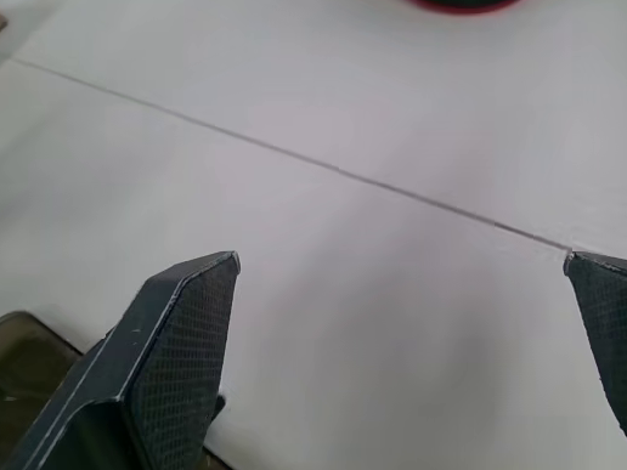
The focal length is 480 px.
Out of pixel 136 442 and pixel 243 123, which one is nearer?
pixel 136 442

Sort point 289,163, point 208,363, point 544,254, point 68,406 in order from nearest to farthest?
point 68,406
point 208,363
point 544,254
point 289,163

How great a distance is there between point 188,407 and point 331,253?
0.540ft

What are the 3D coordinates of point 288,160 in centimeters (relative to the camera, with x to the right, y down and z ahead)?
(-1.4, -4.3, 28.1)

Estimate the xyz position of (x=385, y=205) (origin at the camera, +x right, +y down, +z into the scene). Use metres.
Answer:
(0.038, -0.015, 0.248)

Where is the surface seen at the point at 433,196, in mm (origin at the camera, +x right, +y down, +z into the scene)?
(63, -20, 248)

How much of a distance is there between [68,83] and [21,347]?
230 millimetres

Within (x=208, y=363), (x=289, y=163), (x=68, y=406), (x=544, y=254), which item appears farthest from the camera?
(x=289, y=163)

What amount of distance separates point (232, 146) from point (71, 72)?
0.184 metres

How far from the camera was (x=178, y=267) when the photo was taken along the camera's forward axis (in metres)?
0.088

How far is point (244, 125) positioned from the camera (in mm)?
307

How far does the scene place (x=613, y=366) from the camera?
82 mm

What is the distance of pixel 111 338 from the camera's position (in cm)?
6.6

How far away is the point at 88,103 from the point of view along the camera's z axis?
355 millimetres

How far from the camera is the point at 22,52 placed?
41.9 centimetres

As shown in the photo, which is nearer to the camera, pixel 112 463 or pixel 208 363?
pixel 112 463

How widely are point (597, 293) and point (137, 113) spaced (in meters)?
0.318

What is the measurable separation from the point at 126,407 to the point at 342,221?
0.194 metres

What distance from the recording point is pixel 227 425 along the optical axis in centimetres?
18.6

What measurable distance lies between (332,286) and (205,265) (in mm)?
138

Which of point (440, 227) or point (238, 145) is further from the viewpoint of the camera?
point (238, 145)

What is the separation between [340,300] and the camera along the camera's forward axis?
0.215 m

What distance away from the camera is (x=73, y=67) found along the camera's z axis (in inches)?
15.41
